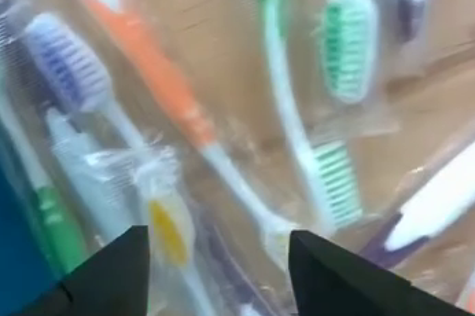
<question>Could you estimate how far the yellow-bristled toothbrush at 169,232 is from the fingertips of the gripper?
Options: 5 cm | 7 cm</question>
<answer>5 cm</answer>
